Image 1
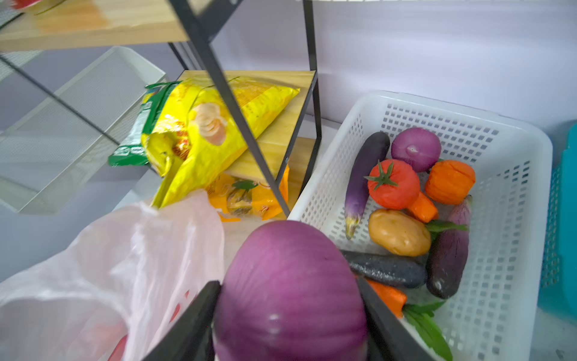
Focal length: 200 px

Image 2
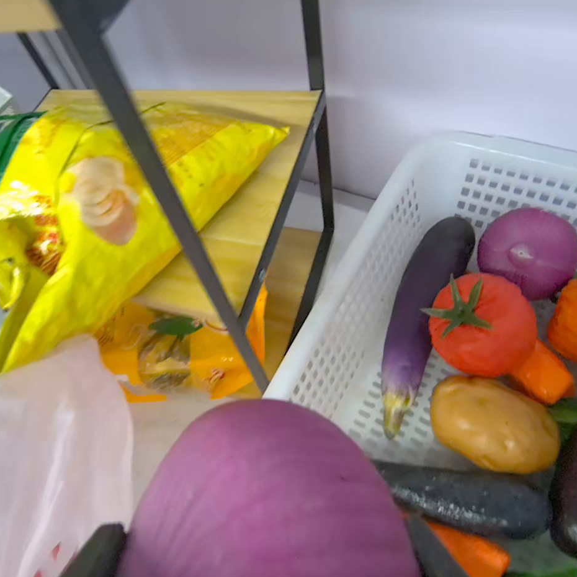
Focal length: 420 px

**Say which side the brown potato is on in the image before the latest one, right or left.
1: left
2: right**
2

